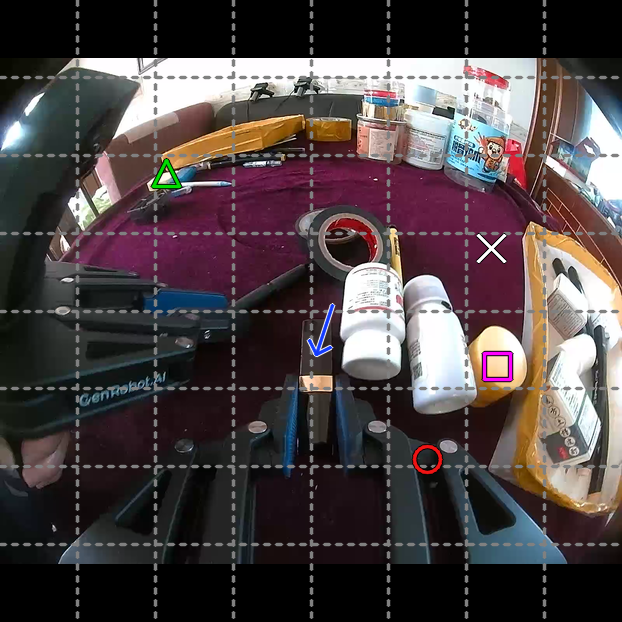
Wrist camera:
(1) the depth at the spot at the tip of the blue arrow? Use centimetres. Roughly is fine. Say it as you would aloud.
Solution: twelve centimetres
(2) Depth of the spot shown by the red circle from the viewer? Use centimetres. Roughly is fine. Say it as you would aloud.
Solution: six centimetres
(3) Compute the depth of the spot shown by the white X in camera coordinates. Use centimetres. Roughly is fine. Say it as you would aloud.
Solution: twenty centimetres
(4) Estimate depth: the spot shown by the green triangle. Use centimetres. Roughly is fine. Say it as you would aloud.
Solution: thirty-four centimetres
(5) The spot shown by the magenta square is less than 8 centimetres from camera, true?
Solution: no
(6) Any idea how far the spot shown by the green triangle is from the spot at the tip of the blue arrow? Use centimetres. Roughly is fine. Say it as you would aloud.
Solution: forty-eight centimetres
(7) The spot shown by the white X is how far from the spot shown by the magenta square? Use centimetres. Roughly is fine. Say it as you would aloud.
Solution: eighteen centimetres
